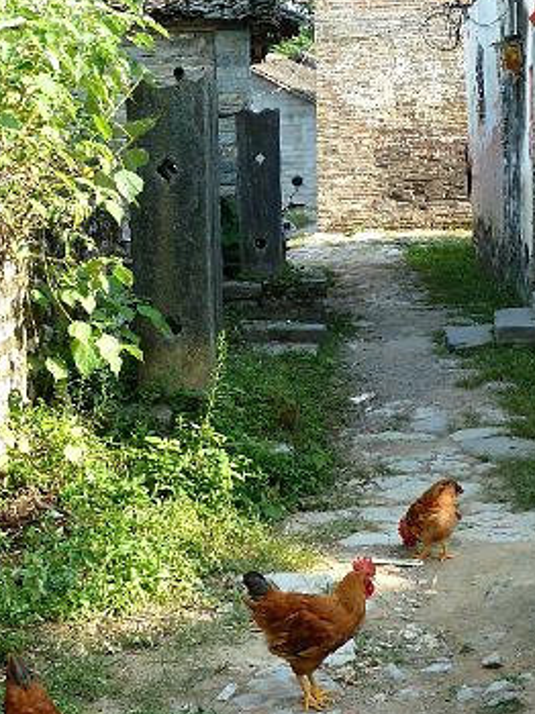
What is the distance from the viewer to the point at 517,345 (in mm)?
11279

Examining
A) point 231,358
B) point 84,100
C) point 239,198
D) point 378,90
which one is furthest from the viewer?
point 378,90

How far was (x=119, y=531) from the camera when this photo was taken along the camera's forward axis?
6.07 meters

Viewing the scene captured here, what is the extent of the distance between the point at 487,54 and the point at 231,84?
16.6ft

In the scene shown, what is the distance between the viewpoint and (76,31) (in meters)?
6.24

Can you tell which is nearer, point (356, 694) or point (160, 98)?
point (356, 694)

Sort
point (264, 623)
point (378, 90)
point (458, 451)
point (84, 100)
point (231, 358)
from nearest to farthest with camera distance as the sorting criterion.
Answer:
point (264, 623)
point (84, 100)
point (458, 451)
point (231, 358)
point (378, 90)

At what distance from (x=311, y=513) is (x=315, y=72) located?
21724 millimetres

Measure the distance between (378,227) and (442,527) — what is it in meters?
20.2

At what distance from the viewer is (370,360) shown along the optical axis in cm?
1141

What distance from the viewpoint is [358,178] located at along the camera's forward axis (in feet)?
85.2

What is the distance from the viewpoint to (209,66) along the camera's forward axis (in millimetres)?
14112

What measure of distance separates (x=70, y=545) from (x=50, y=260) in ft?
6.83

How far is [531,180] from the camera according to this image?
12862mm

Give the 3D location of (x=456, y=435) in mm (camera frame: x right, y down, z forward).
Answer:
(1229, 511, 8663)

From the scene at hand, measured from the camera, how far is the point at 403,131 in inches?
1024

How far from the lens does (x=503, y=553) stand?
20.8 ft

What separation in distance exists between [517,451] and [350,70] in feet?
62.4

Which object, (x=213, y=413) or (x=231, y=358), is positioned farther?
(x=231, y=358)

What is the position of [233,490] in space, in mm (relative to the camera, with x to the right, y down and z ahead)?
(-177, 702, 7002)

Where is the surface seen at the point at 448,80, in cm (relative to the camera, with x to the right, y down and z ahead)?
(355, -544, 2597)

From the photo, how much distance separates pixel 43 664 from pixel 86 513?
50.0 inches

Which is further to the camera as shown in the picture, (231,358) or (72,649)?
(231,358)
